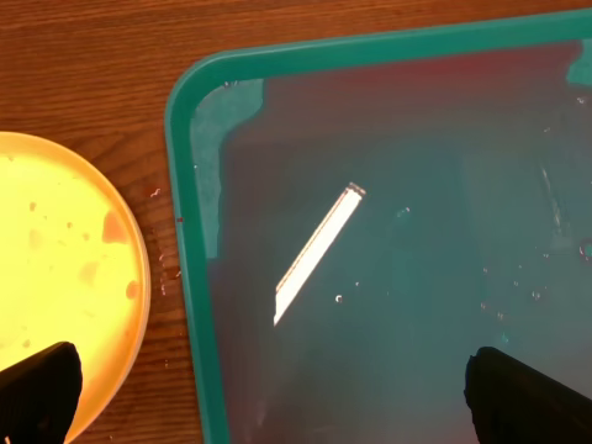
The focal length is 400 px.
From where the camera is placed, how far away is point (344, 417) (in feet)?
0.774

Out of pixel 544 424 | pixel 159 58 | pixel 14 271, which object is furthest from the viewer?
pixel 159 58

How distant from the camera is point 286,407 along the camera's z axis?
234 mm

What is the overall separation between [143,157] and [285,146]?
0.093 meters

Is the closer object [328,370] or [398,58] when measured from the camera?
[328,370]

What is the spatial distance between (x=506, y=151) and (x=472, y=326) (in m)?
0.121

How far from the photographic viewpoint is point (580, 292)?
0.265 metres

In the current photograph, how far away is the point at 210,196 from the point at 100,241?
0.071m

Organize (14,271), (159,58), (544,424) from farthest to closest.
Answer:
(159,58) → (14,271) → (544,424)

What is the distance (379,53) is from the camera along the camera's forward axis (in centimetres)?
28.0

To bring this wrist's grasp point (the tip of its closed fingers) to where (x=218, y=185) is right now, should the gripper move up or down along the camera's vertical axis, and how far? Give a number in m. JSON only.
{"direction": "up", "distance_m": 0.057}

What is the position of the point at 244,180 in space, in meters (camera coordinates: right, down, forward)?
(-0.033, -0.027, 0.258)

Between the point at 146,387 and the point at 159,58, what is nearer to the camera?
the point at 146,387

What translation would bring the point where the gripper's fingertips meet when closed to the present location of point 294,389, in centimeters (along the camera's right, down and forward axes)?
(0.5, 6.5, 14.1)

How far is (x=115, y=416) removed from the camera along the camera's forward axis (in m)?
0.225

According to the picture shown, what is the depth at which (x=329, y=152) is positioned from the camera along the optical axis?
267mm

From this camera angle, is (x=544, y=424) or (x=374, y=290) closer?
(x=544, y=424)

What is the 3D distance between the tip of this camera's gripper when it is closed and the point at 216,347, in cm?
15.3

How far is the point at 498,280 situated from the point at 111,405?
24.9 cm

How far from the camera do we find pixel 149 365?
0.232m

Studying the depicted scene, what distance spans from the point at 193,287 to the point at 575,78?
305mm

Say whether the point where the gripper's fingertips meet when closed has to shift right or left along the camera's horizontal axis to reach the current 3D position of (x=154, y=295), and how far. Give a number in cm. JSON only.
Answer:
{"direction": "left", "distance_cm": 8.0}

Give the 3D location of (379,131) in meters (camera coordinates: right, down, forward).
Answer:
(0.056, -0.061, 0.274)

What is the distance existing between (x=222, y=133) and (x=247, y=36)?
0.076 metres

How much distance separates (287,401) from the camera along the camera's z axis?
0.235 m

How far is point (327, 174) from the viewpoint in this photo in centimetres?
26.4

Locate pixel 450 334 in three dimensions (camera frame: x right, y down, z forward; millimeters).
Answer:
(95, 70, 252)
